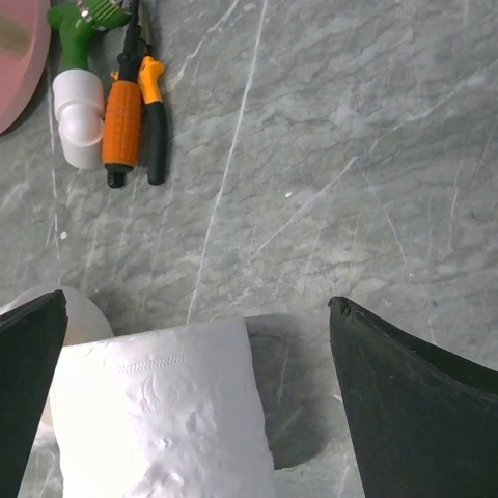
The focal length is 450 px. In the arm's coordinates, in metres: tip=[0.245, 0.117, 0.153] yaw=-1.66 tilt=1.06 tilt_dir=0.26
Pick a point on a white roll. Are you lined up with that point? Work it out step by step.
White roll: pixel (159, 415)
Where the gripper would land if lowered vertically: (327, 296)
Offset right in the picture: about -0.048 m
Offset up in the picture: about -0.054 m
Picture right, in the arm's axes = (cos(yaw), sin(yaw)) = (cos(-1.66), sin(-1.66)) = (-0.089, -0.996)
Picture up, in the arm's axes = (-sin(yaw), cos(yaw)) = (0.996, -0.089)
Move = offset right * picture right + offset up * picture up = -0.048 * (-0.089, -0.996) + (-0.054) * (0.996, -0.089) = (-0.050, 0.053) m
Goal = tip + move = (0.245, 0.117) + (-0.050, 0.053) = (0.195, 0.170) m
Distance to move = sqrt((-0.050)^2 + 0.053^2) = 0.073 m
Lined up (within 0.02 m)? 0.073 >= 0.02, so no
